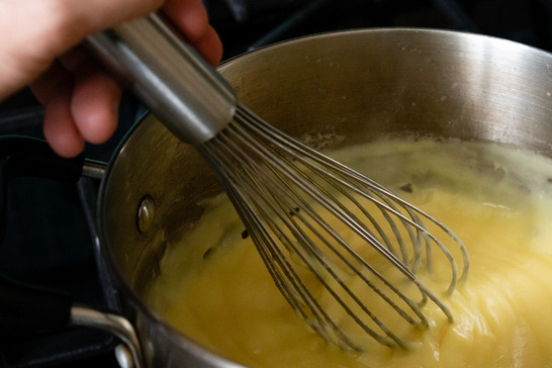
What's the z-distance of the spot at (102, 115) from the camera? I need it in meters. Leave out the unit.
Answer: 0.384
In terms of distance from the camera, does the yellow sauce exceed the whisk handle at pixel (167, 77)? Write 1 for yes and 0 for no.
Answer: 1
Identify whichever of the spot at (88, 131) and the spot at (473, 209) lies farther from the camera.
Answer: spot at (473, 209)
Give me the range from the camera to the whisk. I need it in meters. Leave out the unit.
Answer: 0.412
